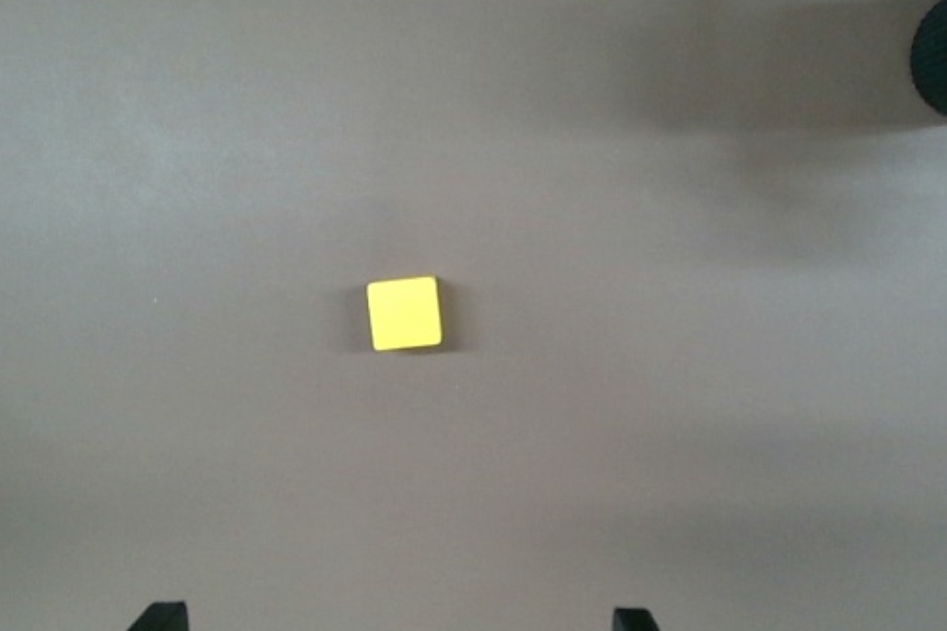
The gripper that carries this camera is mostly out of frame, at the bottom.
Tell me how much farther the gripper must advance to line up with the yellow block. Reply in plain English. Along the tool axis, the yellow block sits beyond the tool tip by 36.8 centimetres.
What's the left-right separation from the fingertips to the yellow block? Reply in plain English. For the fingers to line up with the yellow block, the hand should shift 2.3 centimetres to the left.
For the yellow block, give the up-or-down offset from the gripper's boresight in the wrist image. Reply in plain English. Relative to where the jaws point in the wrist view, the yellow block is 5.5 centimetres up.
